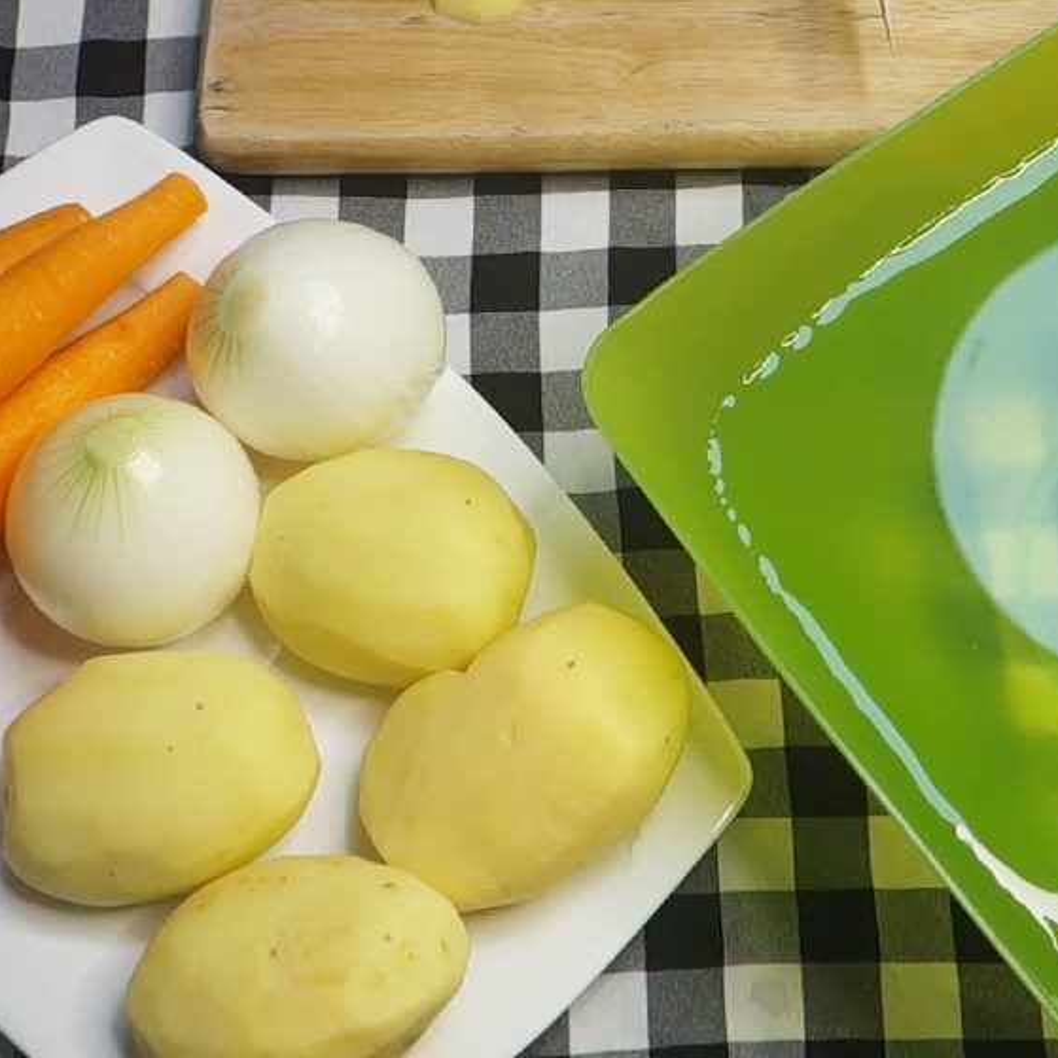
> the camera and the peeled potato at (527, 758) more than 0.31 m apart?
yes
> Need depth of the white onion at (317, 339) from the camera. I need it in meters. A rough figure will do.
approx. 0.76 m
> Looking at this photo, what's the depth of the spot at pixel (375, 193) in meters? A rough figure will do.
approx. 0.88 m
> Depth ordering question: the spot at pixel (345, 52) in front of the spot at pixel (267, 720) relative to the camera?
no
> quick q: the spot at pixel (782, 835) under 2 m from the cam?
yes
